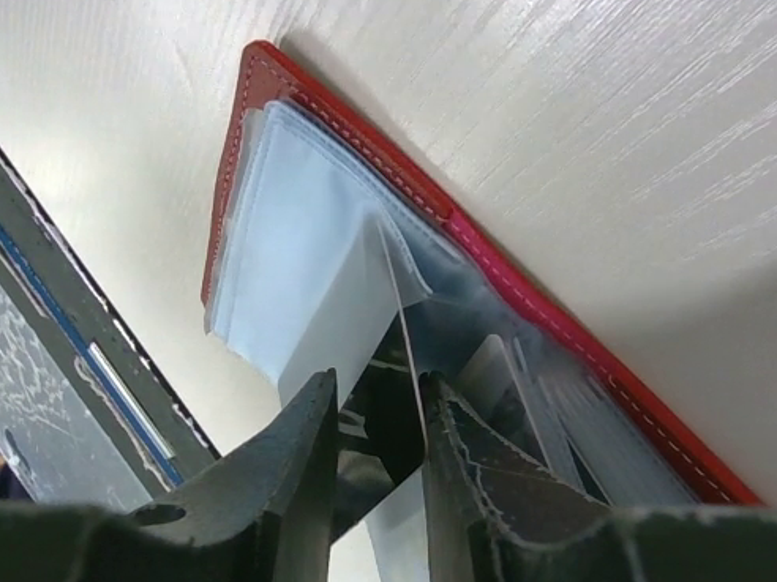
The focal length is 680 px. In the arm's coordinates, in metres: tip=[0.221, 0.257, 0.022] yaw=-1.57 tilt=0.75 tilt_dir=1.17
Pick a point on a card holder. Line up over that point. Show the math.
Card holder: at (274, 79)
Spot straight below the gripper: (380, 381)
Gap right in the picture ≈ -0.039 m
Gap up in the picture ≈ 0.056 m
Picture right, in the arm's axes = (cos(yaw), sin(yaw)) = (cos(-1.57), sin(-1.57)) = (0.001, -1.000)
Picture up, in the arm's axes = (-sin(yaw), cos(yaw)) = (1.000, 0.001)
Move = gap right · picture right + gap up · picture up = -0.039 · (0.001, -1.000) + 0.056 · (1.000, 0.001) = (0.056, 0.039) m
Goal = tip + move = (0.221, 0.257) + (0.056, 0.039) = (0.277, 0.296) m
Distance to move = √(0.056² + 0.039²) = 0.068 m
Lined up before moving (within 0.02 m)? 0.068 ≥ 0.02, so no
